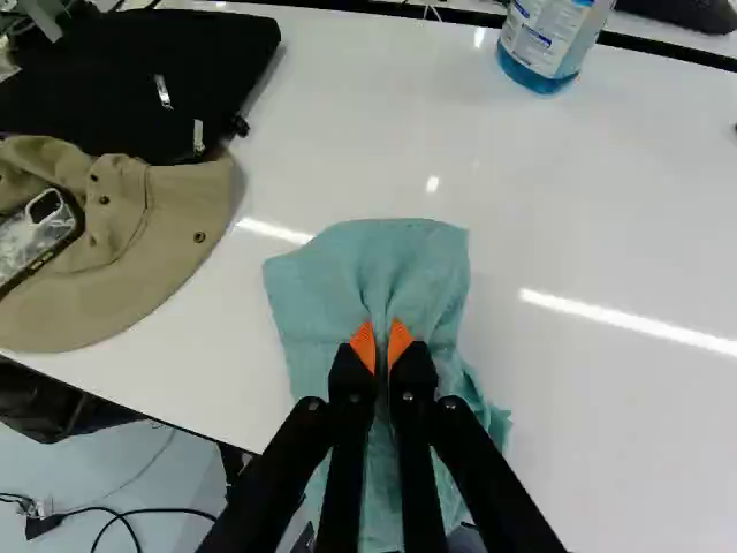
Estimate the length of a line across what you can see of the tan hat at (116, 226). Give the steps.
Real span ~ 17.8 cm
Edges: (116, 154), (116, 333)
Apparent span = 333 - 154 = 179 px
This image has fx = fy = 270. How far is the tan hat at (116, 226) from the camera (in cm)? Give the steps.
Depth = focal length * real span / apparent span = 270 * 17.8 / 179 = 26.8 cm
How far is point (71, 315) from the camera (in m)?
0.26
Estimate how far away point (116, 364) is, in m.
0.24
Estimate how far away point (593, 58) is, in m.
0.37
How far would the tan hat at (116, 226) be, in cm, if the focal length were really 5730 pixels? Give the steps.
Depth = focal length * real span / apparent span = 5730 * 17.8 / 179 = 569.8 cm
